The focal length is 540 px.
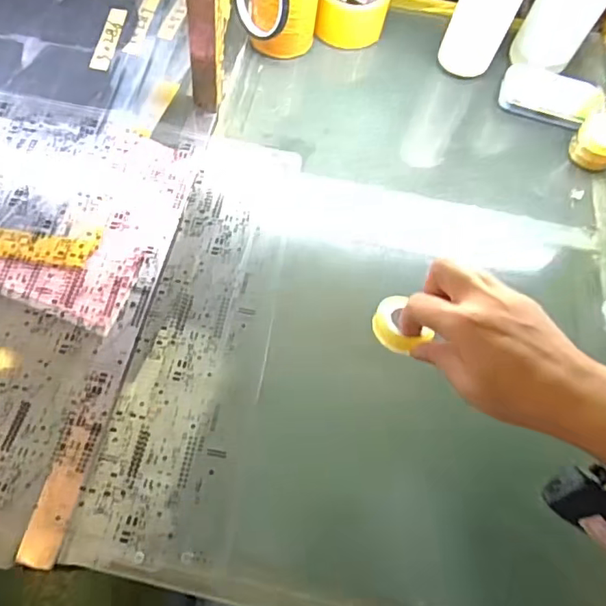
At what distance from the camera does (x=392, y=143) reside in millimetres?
647

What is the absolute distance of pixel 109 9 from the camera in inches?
25.77

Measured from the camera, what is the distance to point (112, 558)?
0.409 meters

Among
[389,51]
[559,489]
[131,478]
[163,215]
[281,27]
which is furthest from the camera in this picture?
[389,51]

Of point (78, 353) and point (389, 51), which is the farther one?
point (389, 51)

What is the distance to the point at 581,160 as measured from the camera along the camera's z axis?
25.42 inches

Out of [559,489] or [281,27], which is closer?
[559,489]

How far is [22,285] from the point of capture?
48.9 centimetres

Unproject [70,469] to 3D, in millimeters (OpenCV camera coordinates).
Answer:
(-189, 134, 432)

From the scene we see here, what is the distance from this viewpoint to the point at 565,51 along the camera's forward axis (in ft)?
2.195

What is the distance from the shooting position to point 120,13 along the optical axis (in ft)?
2.146

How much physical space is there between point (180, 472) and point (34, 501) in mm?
114

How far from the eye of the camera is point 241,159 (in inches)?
23.01

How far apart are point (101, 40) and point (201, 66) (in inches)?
6.89

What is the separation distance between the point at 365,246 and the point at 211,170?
18.5 cm

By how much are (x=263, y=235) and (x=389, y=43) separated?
1.139 ft

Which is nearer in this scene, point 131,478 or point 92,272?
point 131,478

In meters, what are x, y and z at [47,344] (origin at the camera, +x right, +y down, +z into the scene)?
(-0.232, 0.038, 0.474)

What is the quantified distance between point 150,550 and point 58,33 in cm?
59.2

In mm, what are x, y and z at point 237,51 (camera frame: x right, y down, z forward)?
(-85, -323, 671)

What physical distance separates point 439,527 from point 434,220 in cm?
30.8

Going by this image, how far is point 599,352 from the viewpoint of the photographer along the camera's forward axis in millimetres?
561

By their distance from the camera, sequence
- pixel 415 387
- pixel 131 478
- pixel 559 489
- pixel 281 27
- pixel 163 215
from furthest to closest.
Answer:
pixel 281 27, pixel 163 215, pixel 415 387, pixel 131 478, pixel 559 489
